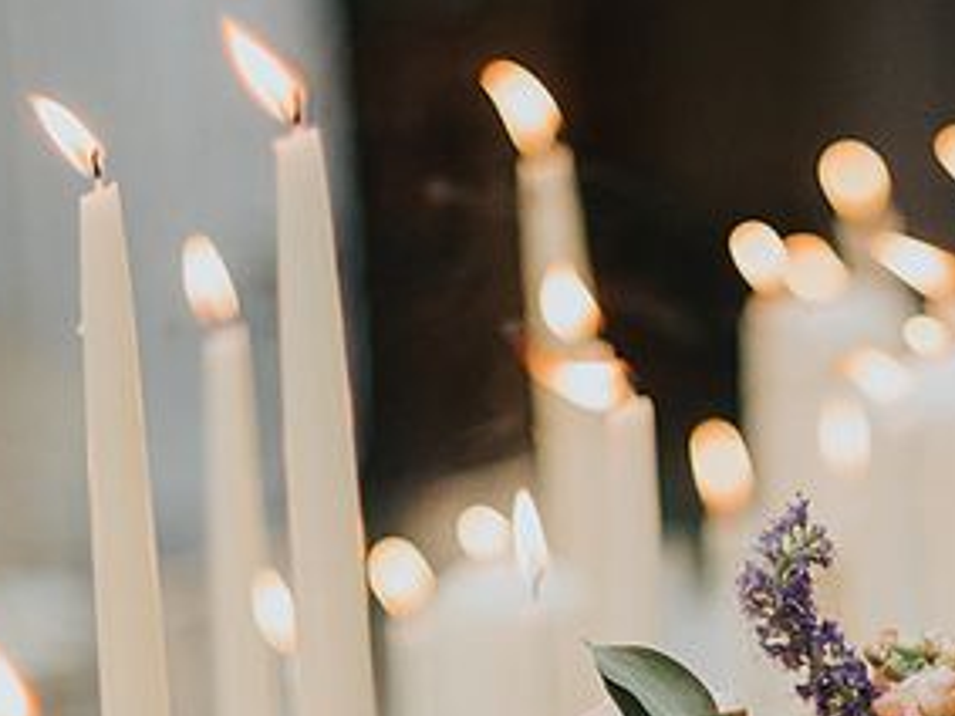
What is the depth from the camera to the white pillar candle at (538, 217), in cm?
199.5
